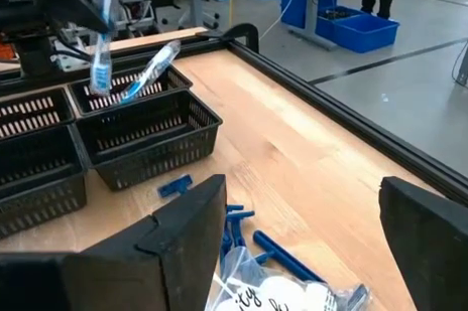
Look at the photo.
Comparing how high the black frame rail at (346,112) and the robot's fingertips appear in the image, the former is higher.
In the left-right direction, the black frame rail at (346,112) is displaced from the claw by 10.5 centimetres to the right.
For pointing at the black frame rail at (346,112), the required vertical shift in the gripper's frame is down.
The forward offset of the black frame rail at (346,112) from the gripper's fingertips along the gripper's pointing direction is 37.4 centimetres.
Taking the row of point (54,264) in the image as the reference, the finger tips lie above it.
